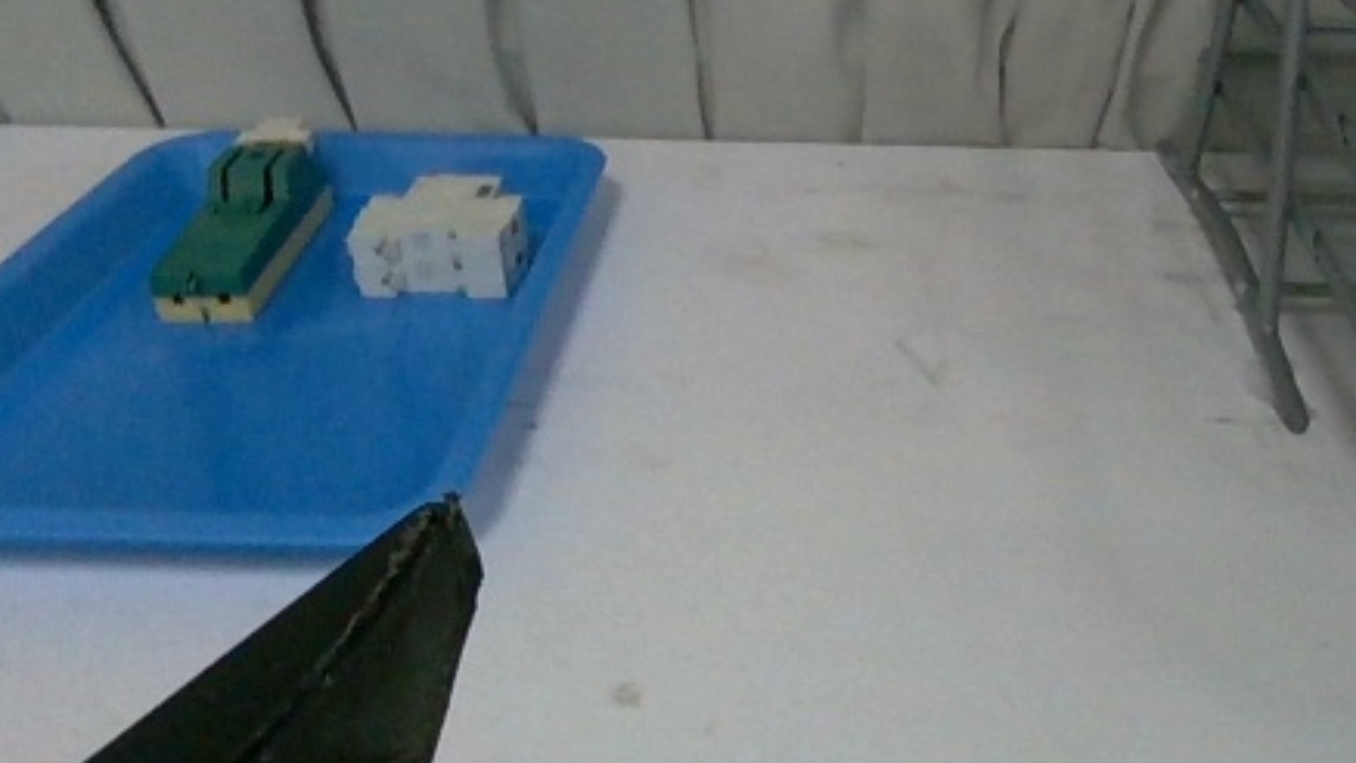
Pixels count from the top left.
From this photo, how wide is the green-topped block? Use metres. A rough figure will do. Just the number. 0.06
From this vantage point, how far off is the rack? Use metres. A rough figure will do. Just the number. 0.53
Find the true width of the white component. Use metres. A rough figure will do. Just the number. 0.08
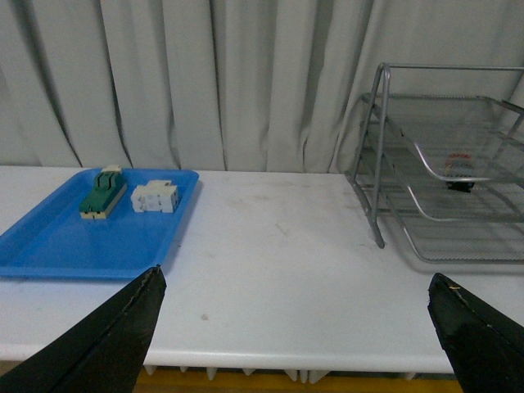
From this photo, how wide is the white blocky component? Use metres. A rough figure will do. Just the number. 0.08
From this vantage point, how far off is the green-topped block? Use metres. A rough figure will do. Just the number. 0.61
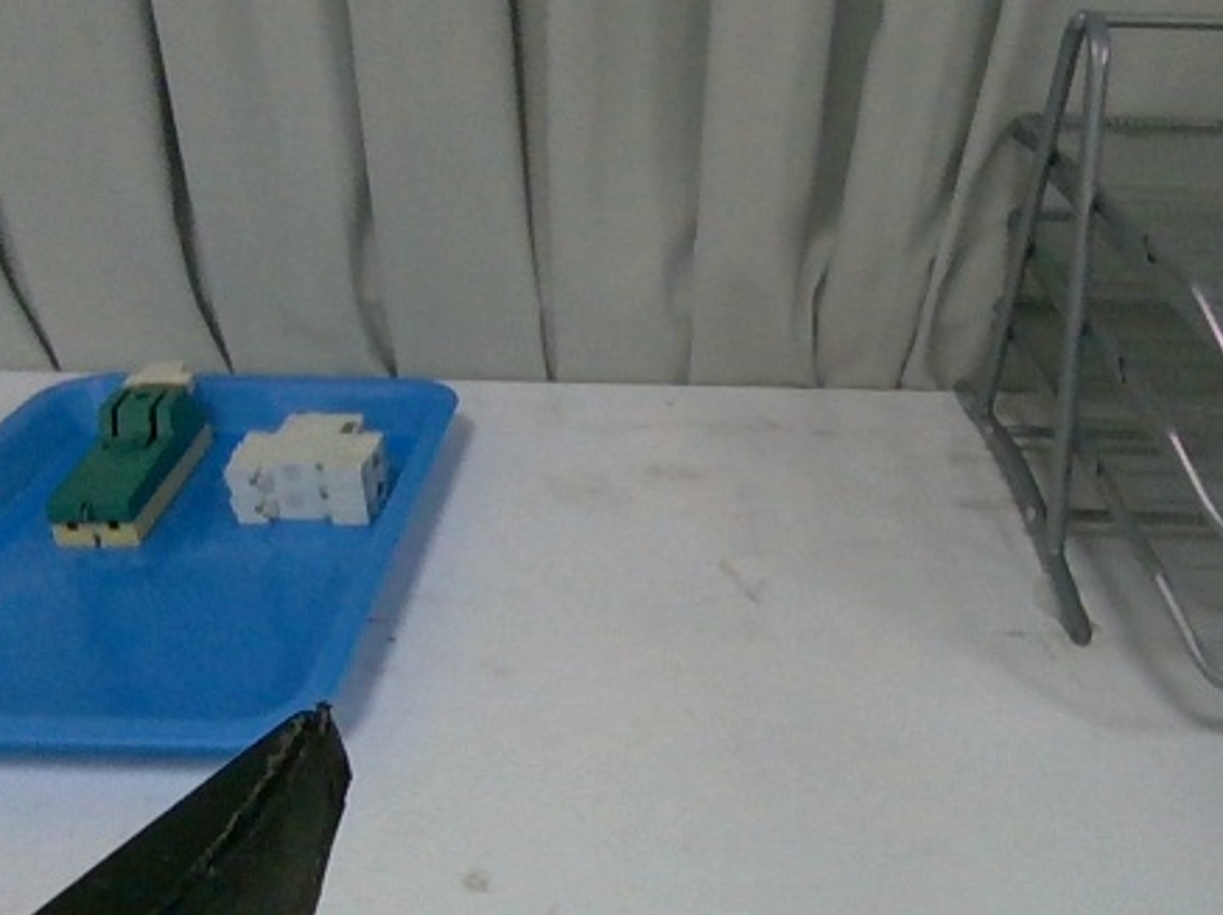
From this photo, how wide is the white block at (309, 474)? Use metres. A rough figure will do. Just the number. 0.08
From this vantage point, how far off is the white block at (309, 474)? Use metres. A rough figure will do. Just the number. 0.59
